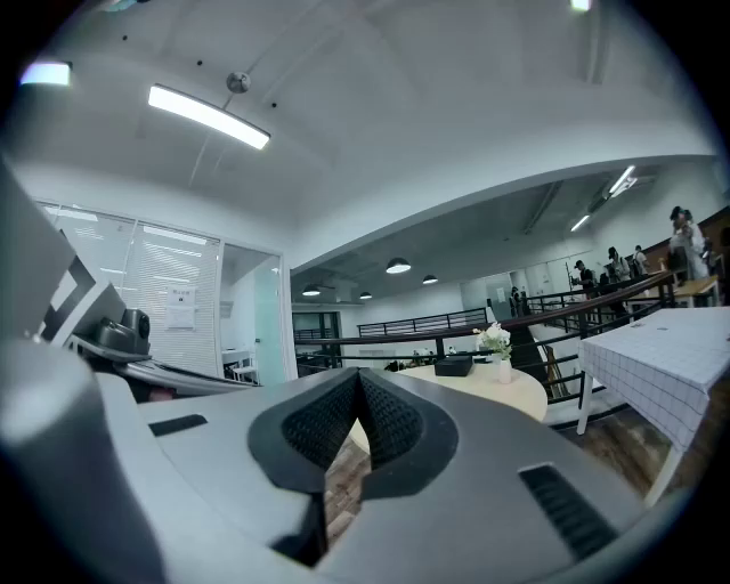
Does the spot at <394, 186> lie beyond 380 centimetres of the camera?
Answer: No
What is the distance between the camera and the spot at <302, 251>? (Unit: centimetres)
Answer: About 251.7 centimetres
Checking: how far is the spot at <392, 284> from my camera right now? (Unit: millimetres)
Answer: About 6475 millimetres
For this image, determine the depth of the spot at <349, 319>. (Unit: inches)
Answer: About 278.6 inches
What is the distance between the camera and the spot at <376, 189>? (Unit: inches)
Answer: About 73.9 inches
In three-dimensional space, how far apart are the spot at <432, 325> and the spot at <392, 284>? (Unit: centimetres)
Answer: About 213.7 centimetres
